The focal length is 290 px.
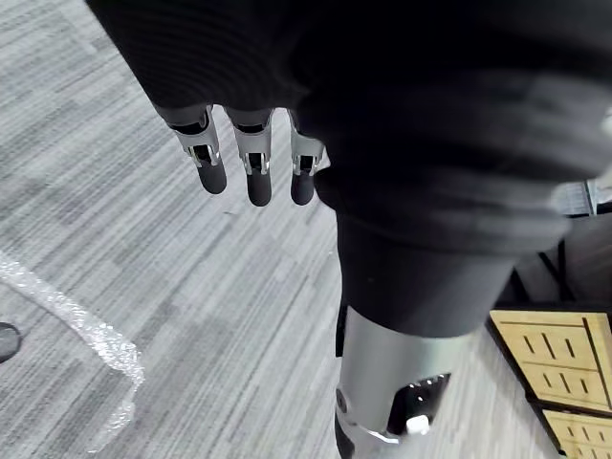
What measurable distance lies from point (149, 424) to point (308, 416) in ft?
1.280

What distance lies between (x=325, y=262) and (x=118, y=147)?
0.576 metres

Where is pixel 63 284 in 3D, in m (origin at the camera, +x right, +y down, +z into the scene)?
(-0.421, 0.077, 0.490)

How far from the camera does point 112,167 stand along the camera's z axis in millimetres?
563

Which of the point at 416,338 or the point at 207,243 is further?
the point at 207,243

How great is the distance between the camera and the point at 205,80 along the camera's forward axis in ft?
0.217

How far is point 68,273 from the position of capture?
0.496 meters

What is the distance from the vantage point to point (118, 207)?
1.828ft

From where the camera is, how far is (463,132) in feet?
0.141

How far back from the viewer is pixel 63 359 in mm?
475

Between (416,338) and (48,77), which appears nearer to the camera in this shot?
(416,338)

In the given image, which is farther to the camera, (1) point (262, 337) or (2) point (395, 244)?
(1) point (262, 337)

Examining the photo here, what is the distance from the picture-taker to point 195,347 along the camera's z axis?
60.6 centimetres

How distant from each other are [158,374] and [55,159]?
434 mm

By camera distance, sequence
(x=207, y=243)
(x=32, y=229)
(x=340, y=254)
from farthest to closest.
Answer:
1. (x=207, y=243)
2. (x=32, y=229)
3. (x=340, y=254)

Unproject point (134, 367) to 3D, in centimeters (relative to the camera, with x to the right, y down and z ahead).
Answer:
(-32.9, 23.7, 53.5)

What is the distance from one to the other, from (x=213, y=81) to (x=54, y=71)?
0.709 m

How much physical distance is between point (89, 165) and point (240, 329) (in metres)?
0.447

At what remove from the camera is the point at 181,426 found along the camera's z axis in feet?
1.876

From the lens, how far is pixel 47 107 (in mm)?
518

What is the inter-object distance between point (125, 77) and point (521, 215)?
0.774 metres

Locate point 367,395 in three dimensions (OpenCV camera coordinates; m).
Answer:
(0.012, 0.035, 0.065)

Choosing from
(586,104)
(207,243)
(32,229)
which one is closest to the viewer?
(586,104)
